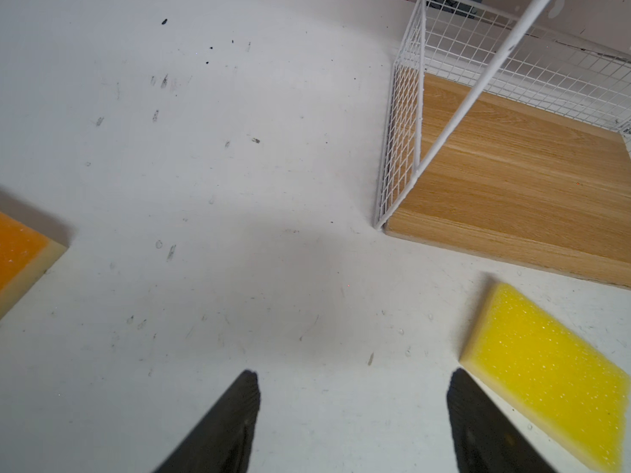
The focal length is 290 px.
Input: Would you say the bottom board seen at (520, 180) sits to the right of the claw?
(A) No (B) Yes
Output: (B)
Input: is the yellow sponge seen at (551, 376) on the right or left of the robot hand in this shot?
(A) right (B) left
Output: (A)
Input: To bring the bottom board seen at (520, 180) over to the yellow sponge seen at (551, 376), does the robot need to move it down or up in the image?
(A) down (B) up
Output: (A)
